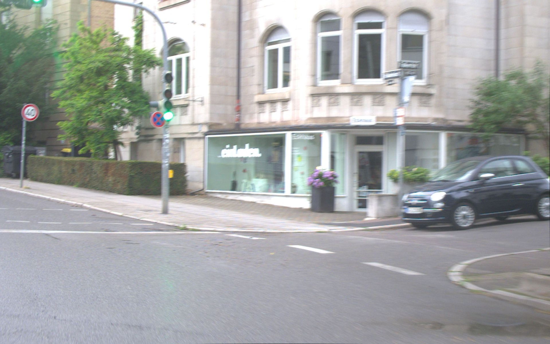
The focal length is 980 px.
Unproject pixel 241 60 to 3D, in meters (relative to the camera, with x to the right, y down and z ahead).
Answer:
(-1.06, -3.62, 33.06)

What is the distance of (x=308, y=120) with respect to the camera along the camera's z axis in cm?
3007

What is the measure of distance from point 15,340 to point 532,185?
1447cm

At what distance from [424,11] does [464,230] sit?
9703 mm

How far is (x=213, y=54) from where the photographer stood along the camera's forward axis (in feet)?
108

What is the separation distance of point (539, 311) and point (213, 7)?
24.2 meters

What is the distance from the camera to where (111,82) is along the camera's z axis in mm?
34561

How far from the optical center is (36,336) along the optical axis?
852 centimetres

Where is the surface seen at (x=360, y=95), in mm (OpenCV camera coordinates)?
(2487, -2061, 27922)

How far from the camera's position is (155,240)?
743 inches

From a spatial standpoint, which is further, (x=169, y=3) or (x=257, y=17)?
(x=169, y=3)

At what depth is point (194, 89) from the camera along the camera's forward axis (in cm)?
3459

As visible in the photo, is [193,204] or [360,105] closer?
[360,105]

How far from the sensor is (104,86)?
122ft

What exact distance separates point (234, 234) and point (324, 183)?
6.23 m

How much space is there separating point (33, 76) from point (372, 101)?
860 inches

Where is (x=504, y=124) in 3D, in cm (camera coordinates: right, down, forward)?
(635, -120, 2698)

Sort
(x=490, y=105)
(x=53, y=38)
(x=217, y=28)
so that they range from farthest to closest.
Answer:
(x=53, y=38), (x=217, y=28), (x=490, y=105)

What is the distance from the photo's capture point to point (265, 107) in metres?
32.1

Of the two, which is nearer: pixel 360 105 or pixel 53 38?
pixel 360 105

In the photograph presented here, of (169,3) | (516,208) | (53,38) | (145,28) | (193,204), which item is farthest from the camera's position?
(53,38)

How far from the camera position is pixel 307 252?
54.5ft

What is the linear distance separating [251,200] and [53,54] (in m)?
20.0
